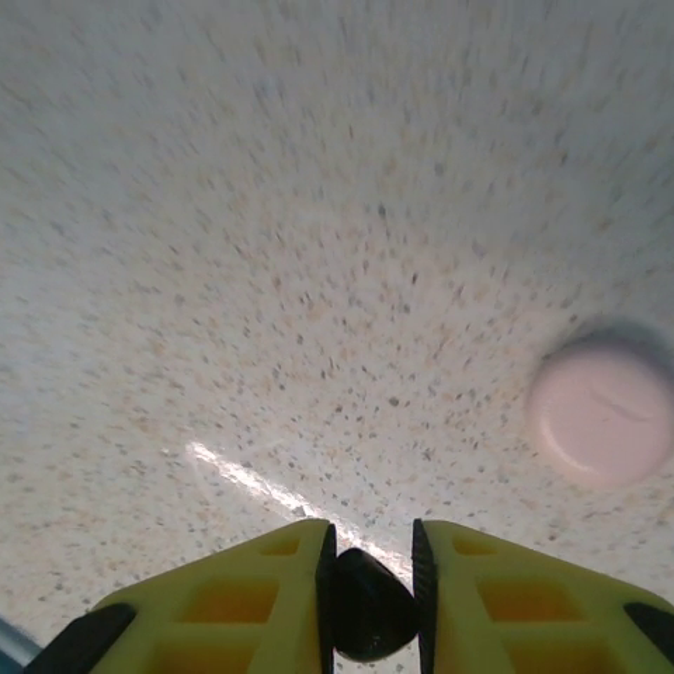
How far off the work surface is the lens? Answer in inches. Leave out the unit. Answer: 8.3
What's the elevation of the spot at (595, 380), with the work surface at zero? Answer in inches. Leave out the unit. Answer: 0.7
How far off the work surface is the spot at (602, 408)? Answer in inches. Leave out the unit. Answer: 0.7
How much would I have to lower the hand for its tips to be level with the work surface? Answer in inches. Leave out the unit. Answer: 4.8
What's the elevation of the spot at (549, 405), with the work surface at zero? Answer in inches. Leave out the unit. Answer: 0.7
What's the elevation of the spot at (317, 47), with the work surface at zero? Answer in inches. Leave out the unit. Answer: 0.0
